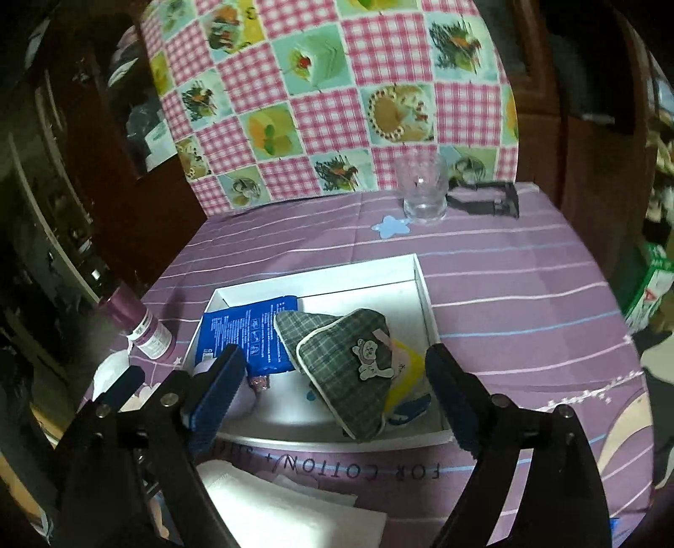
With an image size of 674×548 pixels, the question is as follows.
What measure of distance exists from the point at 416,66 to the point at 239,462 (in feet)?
1.833

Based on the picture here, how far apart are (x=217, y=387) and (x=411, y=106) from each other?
1.501ft

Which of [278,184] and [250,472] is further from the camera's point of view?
[278,184]

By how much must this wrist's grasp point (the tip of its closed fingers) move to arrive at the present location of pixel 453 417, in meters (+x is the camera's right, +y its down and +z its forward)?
(0.042, 0.014, -0.053)

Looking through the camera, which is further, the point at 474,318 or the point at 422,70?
the point at 422,70

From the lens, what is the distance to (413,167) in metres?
0.341

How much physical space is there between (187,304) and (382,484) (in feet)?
1.353

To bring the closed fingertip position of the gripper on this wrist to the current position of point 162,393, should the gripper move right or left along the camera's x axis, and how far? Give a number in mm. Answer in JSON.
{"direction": "left", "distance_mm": 61}

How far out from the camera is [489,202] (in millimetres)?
346

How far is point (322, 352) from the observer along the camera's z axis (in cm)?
17.7

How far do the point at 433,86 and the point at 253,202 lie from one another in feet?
1.584

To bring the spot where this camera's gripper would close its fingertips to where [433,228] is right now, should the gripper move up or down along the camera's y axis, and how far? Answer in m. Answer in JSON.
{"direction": "up", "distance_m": 0.112}

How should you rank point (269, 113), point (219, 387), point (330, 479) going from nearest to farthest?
point (219, 387)
point (330, 479)
point (269, 113)

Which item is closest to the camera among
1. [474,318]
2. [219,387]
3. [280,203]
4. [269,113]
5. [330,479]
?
[219,387]

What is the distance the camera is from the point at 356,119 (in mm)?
395

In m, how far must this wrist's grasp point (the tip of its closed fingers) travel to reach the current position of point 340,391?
0.051

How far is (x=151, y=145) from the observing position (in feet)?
1.917

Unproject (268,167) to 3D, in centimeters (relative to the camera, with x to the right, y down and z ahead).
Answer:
(-14.3, -24.3, 52.1)

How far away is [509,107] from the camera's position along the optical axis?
11.88 inches

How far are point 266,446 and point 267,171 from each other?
0.524m

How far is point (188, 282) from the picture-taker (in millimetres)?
468

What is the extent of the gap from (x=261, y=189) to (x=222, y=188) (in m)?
0.111

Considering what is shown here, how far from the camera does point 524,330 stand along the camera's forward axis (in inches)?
8.12

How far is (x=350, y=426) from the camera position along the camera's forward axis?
0.148m

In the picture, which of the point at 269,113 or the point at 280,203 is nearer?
the point at 269,113

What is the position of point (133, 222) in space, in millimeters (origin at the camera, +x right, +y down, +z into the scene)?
(-805, -224, 793)

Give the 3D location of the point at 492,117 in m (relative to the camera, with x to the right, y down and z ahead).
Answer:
(0.277, -0.280, 0.323)
